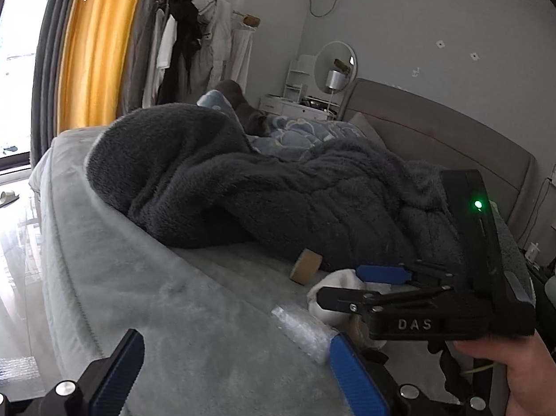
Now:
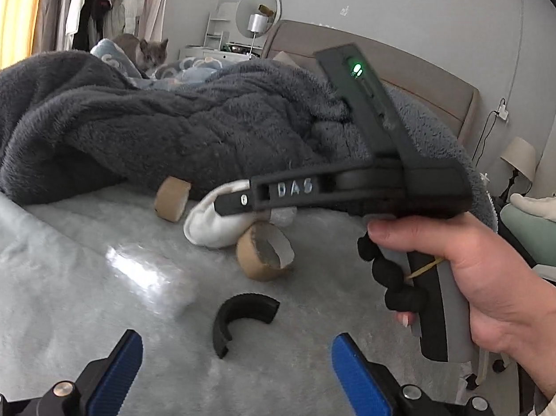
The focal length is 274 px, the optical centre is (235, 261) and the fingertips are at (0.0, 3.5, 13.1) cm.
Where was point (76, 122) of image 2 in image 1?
[235, 189]
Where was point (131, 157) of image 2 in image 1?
[275, 228]
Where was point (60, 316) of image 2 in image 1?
[236, 353]
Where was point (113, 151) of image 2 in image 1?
[263, 221]
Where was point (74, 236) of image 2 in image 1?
[227, 287]
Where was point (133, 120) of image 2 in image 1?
[279, 196]
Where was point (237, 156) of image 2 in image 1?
[350, 236]
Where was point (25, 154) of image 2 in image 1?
[183, 205]
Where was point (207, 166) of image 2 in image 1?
[329, 243]
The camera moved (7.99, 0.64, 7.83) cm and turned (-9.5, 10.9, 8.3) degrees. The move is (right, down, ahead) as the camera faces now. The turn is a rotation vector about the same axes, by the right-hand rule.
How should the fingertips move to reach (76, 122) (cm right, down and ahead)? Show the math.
In image 1: (235, 189)
Lens distortion: too large to triangulate
Depth: about 20.3 cm
Right of the camera: about -15.2 cm
Down from the camera: about -13.3 cm
From the fingertips = (right, down, depth) - fingertips = (-15.2, -13.3, 20.3) - (0.0, 3.5, 13.1) = (-15.2, -16.8, 7.2) cm
If I closed now, would that point be between the fingertips? no
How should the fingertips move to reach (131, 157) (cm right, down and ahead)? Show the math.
In image 1: (275, 228)
Lens distortion: too large to triangulate
Depth: about 24.4 cm
Right of the camera: about -10.3 cm
Down from the camera: about -10.4 cm
From the fingertips = (right, down, depth) - fingertips = (-10.3, -10.4, 24.4) - (0.0, 3.5, 13.1) = (-10.3, -13.9, 11.3) cm
If I closed now, would that point be between the fingertips? no
